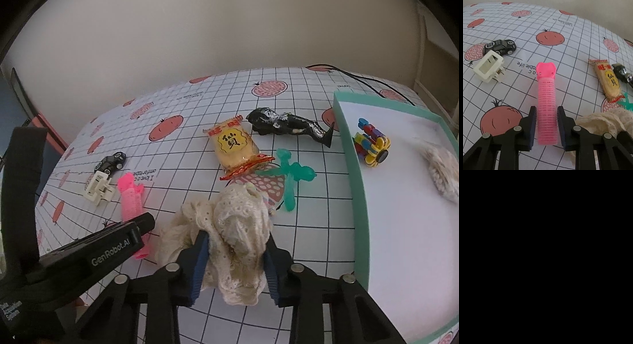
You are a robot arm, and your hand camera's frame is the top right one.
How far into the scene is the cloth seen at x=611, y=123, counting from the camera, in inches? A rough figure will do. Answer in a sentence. The z-distance from the camera to the cloth seen at x=611, y=123 is 4 in.
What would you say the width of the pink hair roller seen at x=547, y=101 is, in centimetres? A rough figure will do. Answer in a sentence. For the pink hair roller seen at x=547, y=101, the width is 2 cm.
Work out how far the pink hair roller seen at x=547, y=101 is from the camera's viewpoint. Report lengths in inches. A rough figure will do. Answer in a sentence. The pink hair roller seen at x=547, y=101 sits 5 in from the camera.
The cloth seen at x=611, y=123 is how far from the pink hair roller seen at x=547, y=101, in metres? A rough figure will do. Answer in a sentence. The direct distance between the pink hair roller seen at x=547, y=101 and the cloth seen at x=611, y=123 works out to 0.09 m.
